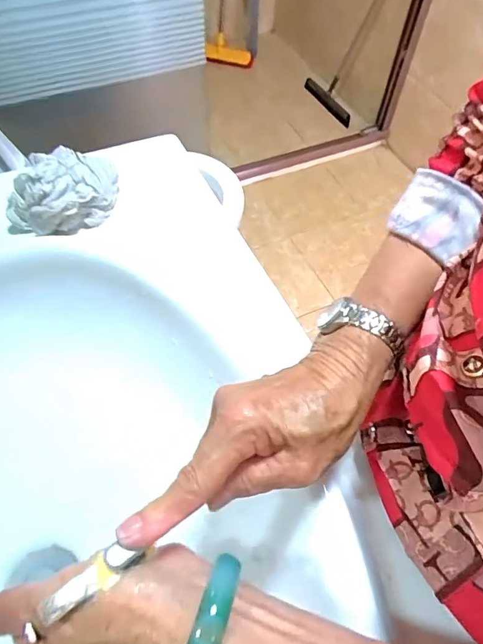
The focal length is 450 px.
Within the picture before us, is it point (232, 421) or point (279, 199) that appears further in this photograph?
point (279, 199)

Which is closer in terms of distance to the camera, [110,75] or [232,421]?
[232,421]

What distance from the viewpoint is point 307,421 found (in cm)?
23.4

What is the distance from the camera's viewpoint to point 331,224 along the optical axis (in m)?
1.53

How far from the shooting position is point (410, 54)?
4.824 feet

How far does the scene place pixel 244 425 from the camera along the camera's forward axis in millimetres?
225

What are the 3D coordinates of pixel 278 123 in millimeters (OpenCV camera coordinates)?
(173, -920, 2055)

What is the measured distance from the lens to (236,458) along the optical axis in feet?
0.74

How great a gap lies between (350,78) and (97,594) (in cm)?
194.3

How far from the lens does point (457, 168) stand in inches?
10.60

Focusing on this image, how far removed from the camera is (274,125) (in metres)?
2.04

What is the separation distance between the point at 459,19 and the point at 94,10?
3.486 feet

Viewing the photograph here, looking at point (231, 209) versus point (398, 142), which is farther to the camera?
point (398, 142)

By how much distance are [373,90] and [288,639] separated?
1.97 m

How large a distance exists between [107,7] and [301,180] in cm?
85.5

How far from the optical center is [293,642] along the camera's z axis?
204 millimetres

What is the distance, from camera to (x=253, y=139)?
2009 mm

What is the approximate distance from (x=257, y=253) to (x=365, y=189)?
540 mm

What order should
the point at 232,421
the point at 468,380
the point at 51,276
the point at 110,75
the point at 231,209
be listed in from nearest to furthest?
1. the point at 468,380
2. the point at 232,421
3. the point at 51,276
4. the point at 231,209
5. the point at 110,75

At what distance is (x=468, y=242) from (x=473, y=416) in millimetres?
117

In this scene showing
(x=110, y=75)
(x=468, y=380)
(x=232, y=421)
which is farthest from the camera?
(x=110, y=75)

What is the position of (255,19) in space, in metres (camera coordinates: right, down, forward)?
(0.065, -1.393, 2.032)

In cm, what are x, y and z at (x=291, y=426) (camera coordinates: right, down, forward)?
(2.6, 5.4, 23.2)
